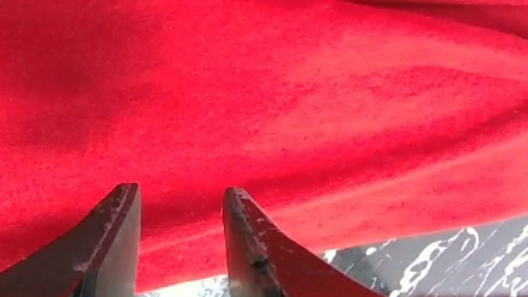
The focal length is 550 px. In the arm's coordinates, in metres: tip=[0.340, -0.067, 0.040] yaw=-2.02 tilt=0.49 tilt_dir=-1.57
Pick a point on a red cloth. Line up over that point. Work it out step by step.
Red cloth: pixel (337, 3)
Spot straight below the gripper: (147, 148)
Offset right in the image ≈ 0.060 m
Offset up in the image ≈ 0.038 m
Image right, in the arm's axes = (cos(yaw), sin(yaw)) = (cos(-2.02), sin(-2.02)) = (-0.434, -0.901)
Image up, in the arm's axes = (-sin(yaw), cos(yaw)) = (0.901, -0.434)
Move = offset right × image right + offset up × image up = 0.060 × (-0.434, -0.901) + 0.038 × (0.901, -0.434) = (0.008, -0.071) m
Goal = tip + move = (0.340, -0.067) + (0.008, -0.071) = (0.348, -0.138) m
Length of the move = √(0.008² + (-0.071)²) = 0.071 m
Already lined up (within 0.02 m)? 0.071 ≥ 0.02, so no
